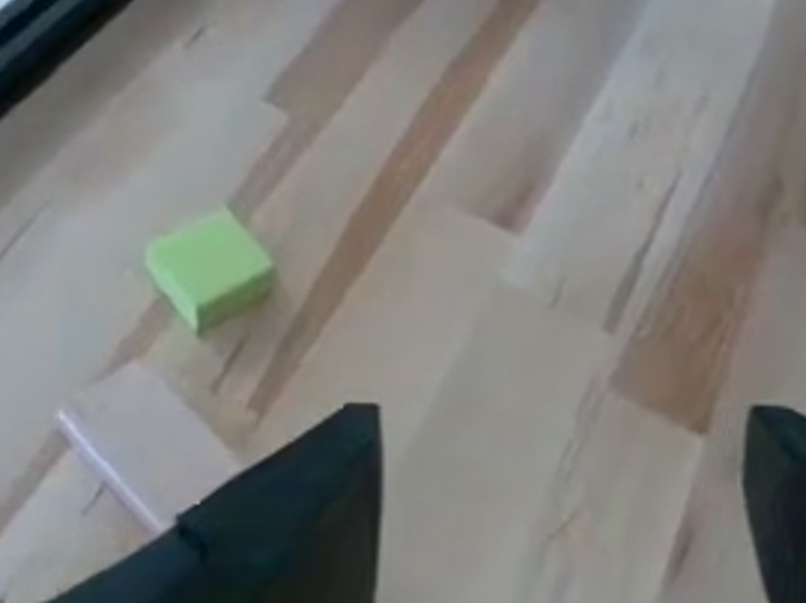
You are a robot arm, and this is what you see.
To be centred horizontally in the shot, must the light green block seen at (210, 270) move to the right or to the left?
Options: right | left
right
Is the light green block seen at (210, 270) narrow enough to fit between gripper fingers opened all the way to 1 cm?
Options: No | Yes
No
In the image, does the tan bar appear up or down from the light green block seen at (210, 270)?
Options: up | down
down
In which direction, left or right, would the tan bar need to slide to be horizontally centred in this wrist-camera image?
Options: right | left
right
